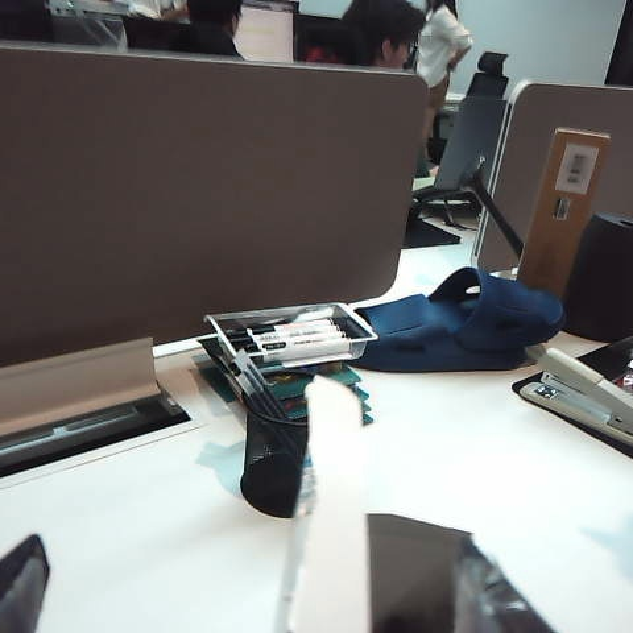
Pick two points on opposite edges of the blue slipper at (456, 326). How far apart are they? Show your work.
Real size ~ 13.5 cm
Edges: (455, 272), (457, 370)
Size in pixels = sqrt((457 - 455)**2 + (370 - 272)**2) = 98 px
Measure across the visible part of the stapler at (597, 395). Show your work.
Real size ~ 5.9 cm
Edges: (584, 425), (605, 378)
Size in pixels = sqrt((605 - 584)**2 + (425 - 378)**2) = 51 px
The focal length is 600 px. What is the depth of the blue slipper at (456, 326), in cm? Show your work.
Distance = focal length * real size / size in pixels = 600 * 13.5 / 98 = 82.7 cm
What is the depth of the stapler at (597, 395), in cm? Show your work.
Distance = focal length * real size / size in pixels = 600 * 5.9 / 51 = 69.4 cm
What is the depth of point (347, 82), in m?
0.737
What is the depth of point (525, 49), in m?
4.476
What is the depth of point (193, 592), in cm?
44.8
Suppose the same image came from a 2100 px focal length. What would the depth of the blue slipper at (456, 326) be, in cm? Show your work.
Distance = focal length * real size / size in pixels = 2100 * 13.5 / 98 = 289.3 cm
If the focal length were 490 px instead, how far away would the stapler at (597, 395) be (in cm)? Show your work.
Distance = focal length * real size / size in pixels = 490 * 5.9 / 51 = 56.7 cm
